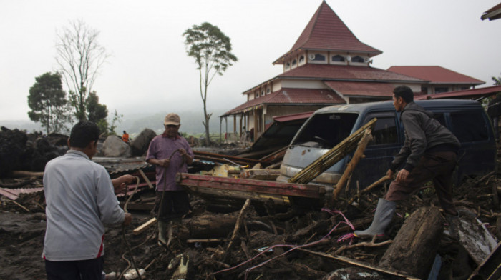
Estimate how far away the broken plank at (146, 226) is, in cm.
444.5
